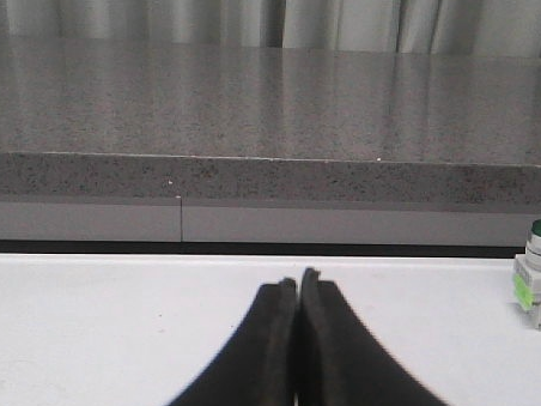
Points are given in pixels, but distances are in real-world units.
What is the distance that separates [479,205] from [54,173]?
14.72 inches

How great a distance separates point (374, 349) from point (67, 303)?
420 mm

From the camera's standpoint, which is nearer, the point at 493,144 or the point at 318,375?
the point at 318,375

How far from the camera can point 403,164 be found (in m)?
0.508

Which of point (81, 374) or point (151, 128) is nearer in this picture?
point (81, 374)

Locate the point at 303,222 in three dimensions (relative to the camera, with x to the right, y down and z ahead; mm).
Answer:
(31, 18, 547)

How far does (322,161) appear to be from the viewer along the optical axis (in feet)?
1.666

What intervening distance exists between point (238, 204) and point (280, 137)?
81mm

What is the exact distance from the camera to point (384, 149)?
1.775ft

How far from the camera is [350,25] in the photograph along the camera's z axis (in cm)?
107.5

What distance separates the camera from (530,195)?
52.1 cm

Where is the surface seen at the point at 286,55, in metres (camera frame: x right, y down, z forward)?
(0.028, -0.256, 1.013)

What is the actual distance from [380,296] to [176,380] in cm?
18.5

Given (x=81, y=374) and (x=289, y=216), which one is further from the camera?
(x=289, y=216)

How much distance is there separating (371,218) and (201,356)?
21.4cm

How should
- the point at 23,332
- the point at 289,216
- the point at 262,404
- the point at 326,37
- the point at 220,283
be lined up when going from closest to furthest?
the point at 262,404 → the point at 23,332 → the point at 220,283 → the point at 289,216 → the point at 326,37

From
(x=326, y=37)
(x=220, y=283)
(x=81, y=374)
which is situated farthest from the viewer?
(x=326, y=37)

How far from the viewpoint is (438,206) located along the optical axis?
1.743ft

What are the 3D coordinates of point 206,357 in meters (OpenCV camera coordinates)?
(-0.044, 0.107, 0.413)

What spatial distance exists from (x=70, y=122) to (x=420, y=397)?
561 mm

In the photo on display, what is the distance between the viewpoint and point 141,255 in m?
0.542

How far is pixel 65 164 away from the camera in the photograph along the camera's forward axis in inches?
19.79

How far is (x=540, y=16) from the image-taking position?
109.7 cm
